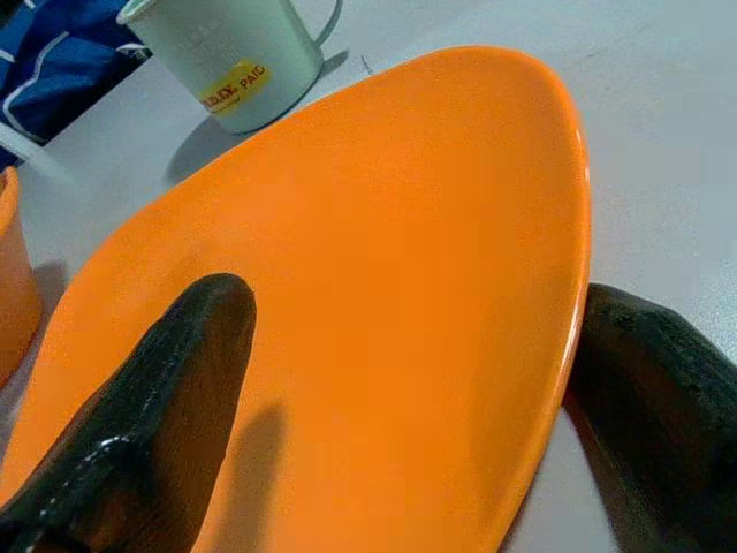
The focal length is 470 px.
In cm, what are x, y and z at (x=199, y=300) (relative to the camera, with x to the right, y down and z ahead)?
(-3.0, 0.5, 8.2)

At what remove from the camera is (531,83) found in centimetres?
11.7

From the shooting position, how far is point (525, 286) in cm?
9.1

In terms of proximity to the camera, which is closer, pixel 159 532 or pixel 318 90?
pixel 159 532

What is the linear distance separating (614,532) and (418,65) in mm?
142

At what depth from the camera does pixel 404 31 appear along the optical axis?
0.238 meters

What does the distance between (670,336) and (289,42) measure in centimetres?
25.1

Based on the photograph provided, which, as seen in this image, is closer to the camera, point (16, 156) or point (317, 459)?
point (317, 459)

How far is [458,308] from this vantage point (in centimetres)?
10.7

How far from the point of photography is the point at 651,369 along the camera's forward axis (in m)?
0.069

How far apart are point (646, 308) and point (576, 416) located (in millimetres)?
25

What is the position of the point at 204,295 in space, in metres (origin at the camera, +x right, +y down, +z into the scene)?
(-0.030, 0.004, 0.083)

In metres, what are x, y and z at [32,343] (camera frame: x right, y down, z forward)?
(-0.194, 0.041, 0.266)

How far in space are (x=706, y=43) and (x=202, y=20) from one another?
21.0 centimetres

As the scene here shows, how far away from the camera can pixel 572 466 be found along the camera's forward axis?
0.084 meters

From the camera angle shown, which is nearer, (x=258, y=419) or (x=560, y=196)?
(x=560, y=196)

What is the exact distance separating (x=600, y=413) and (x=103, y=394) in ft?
0.258

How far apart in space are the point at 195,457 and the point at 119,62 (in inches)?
28.36

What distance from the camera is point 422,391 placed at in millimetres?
101

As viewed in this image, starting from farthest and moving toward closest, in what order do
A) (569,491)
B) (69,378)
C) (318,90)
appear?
(318,90) → (69,378) → (569,491)

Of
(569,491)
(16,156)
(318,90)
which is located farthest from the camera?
(16,156)

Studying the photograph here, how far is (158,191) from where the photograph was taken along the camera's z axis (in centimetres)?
28.4

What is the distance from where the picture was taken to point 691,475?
0.208 ft
